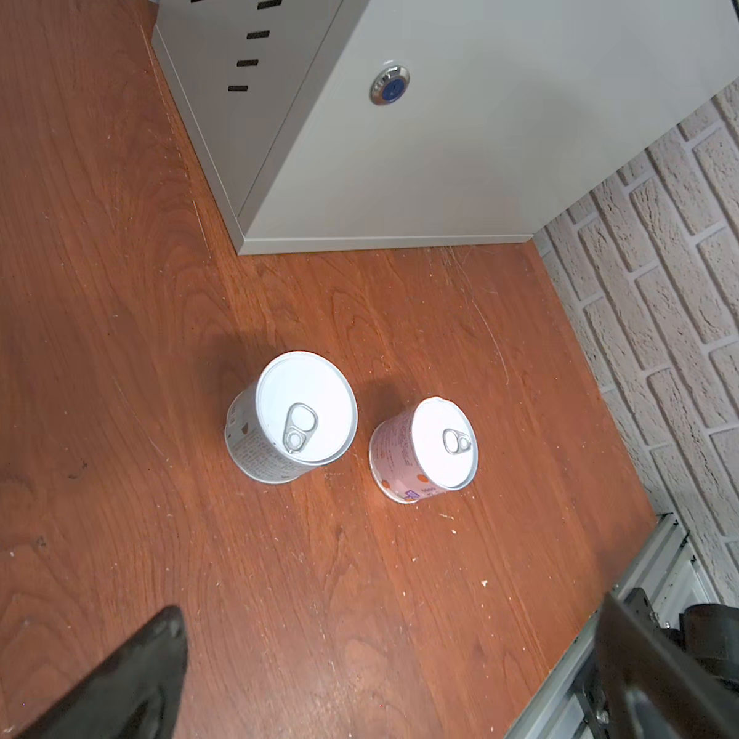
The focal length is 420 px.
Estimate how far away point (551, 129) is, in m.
0.412
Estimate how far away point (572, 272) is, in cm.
76.1
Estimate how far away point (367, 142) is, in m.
0.305
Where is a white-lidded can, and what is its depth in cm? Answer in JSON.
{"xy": [290, 424], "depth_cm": 27.1}
